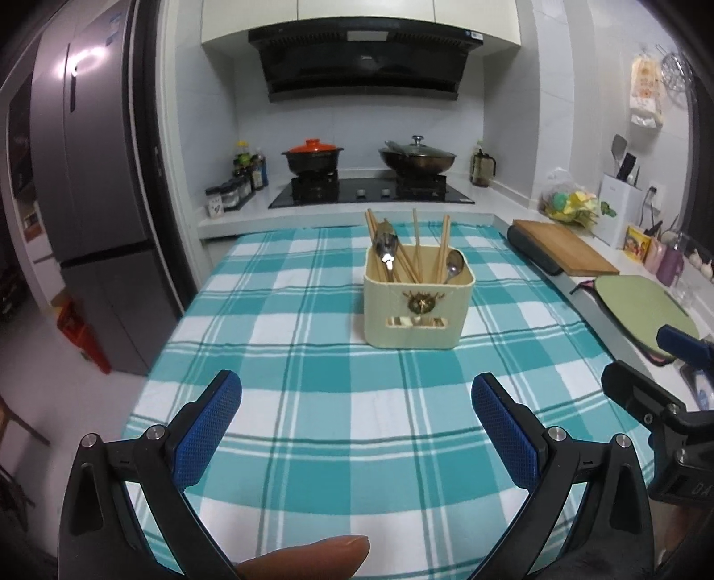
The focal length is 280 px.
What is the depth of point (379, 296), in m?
0.37
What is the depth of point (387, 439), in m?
0.30
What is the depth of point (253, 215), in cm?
84.1
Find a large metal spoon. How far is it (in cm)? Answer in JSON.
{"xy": [454, 260], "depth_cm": 42.2}
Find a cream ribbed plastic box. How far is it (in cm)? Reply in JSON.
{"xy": [407, 315], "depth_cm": 38.4}
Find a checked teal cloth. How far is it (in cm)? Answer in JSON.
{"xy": [346, 436], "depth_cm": 30.5}
